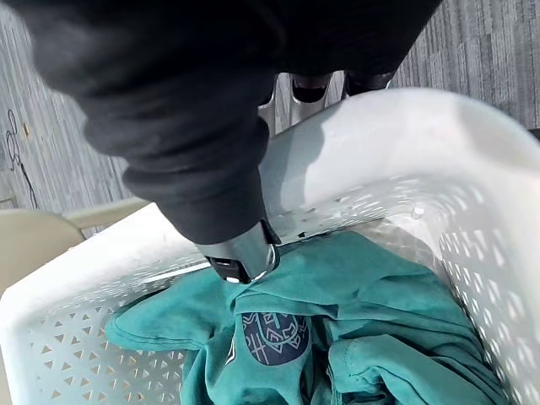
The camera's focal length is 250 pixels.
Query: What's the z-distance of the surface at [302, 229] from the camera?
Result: 4.7 inches
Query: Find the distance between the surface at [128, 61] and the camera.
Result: 1.6 inches
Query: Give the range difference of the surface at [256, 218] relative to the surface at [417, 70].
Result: -18.2 inches
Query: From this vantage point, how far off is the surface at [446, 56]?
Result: 20.0 inches
